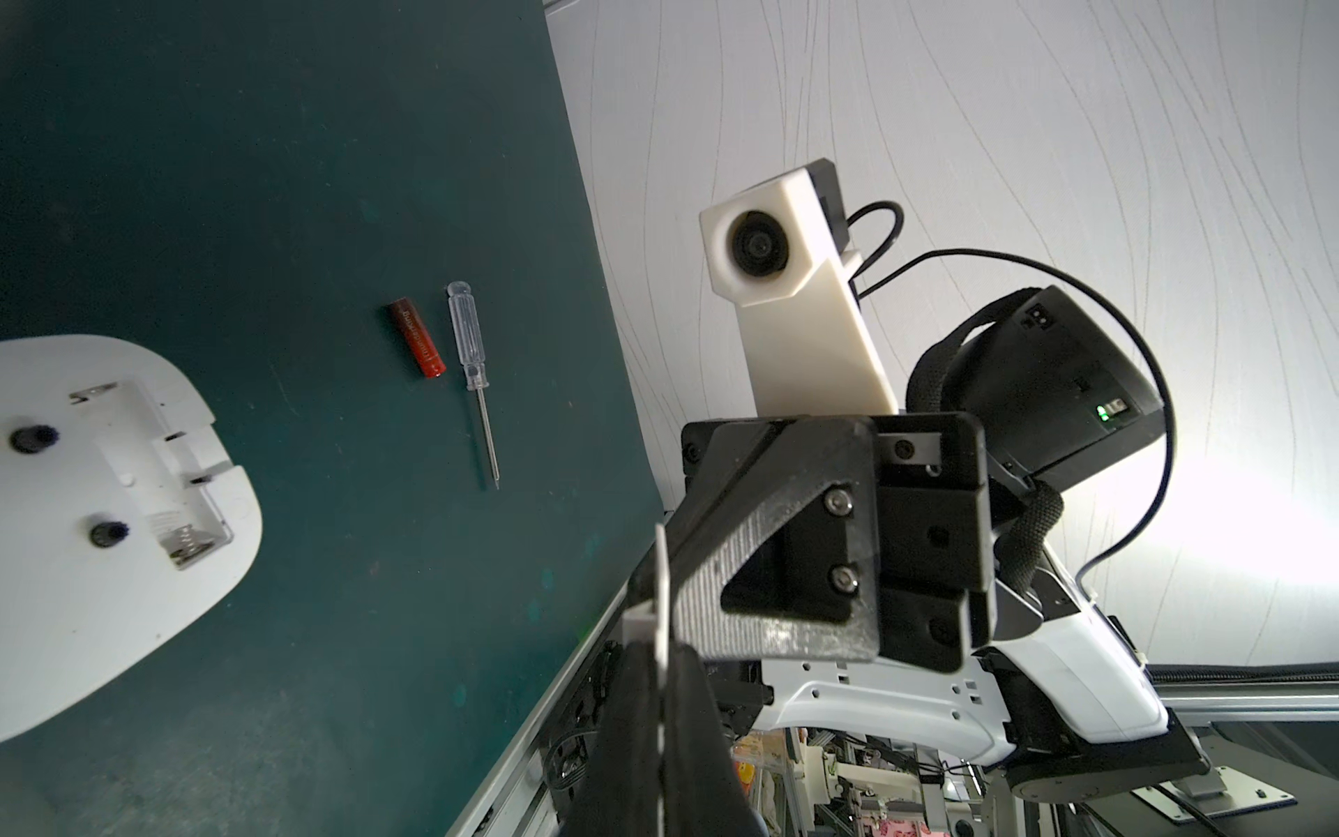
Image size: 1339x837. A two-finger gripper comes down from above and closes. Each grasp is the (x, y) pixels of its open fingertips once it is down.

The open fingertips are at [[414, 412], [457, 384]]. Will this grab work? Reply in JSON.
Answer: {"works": false, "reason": "misses"}

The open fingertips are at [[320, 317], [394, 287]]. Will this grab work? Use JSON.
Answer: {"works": false, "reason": "slips"}

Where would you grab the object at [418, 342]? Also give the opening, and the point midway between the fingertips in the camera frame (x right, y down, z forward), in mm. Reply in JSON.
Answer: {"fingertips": [[382, 278], [438, 398]], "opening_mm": 74, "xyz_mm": [-157, -39, 292]}

